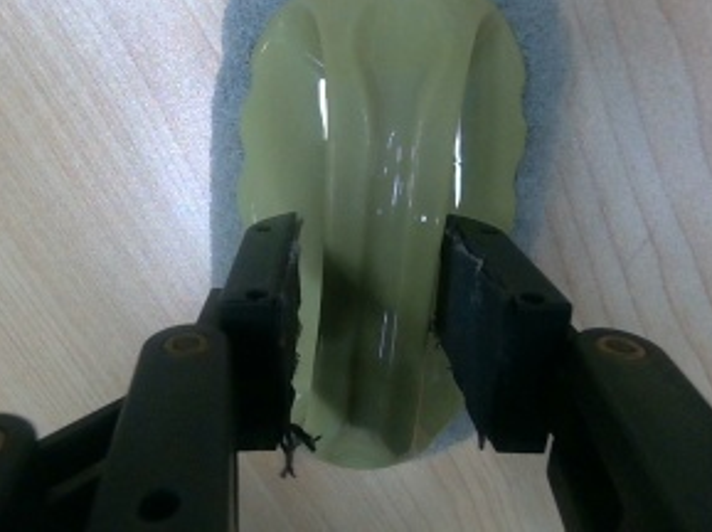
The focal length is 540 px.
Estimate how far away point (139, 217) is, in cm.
15.5
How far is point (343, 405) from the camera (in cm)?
10.7
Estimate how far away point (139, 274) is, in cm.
16.0
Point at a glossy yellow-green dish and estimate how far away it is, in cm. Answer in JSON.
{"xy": [385, 121], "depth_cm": 9.0}
